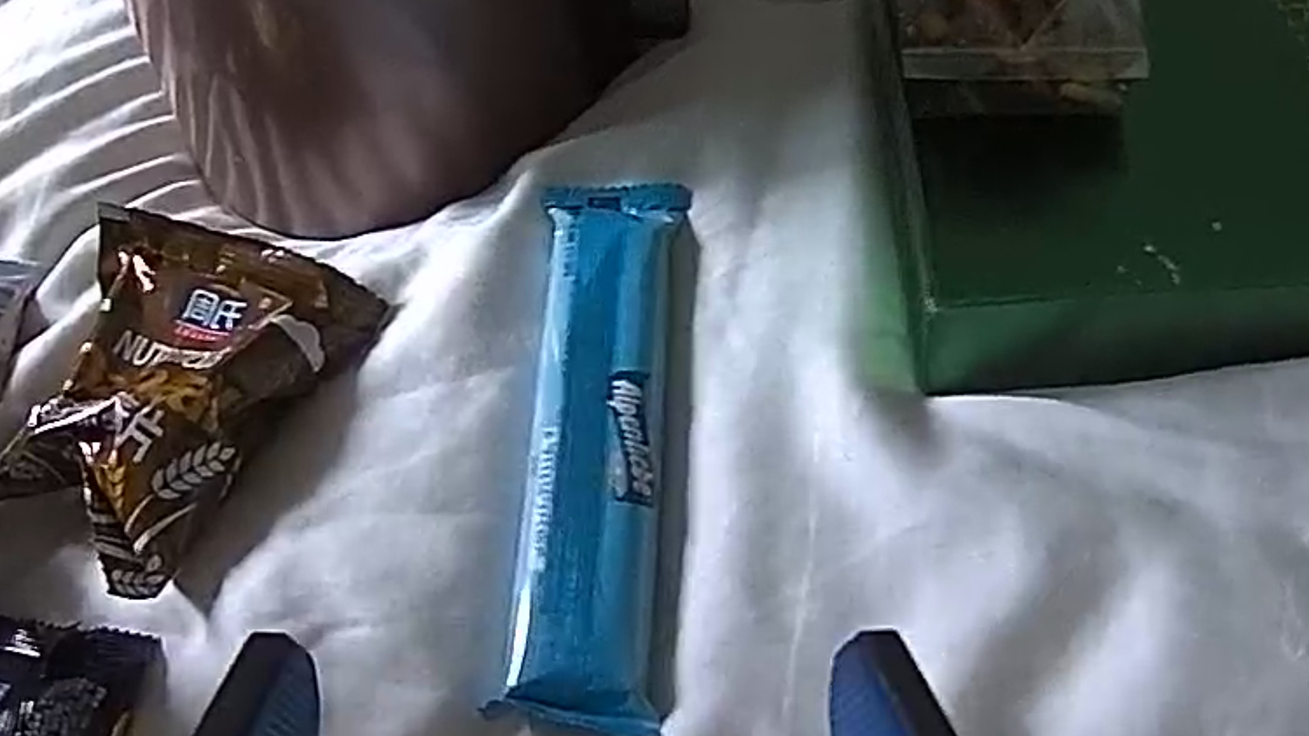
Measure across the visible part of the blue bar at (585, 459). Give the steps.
Physical span ≈ 3.3 cm
Endpoints: (530, 455), (681, 467)
Apparent span = sqrt((681 - 530)^2 + (467 - 455)^2) = 151 px
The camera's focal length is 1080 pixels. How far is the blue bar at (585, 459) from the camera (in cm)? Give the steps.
Depth = focal length * physical span / apparent span = 1080 * 3.3 / 151 = 23.6 cm
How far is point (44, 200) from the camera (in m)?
0.321
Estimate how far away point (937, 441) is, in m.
0.213
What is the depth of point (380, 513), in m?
0.233
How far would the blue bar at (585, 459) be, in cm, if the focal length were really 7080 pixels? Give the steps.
Depth = focal length * physical span / apparent span = 7080 * 3.3 / 151 = 154.7 cm
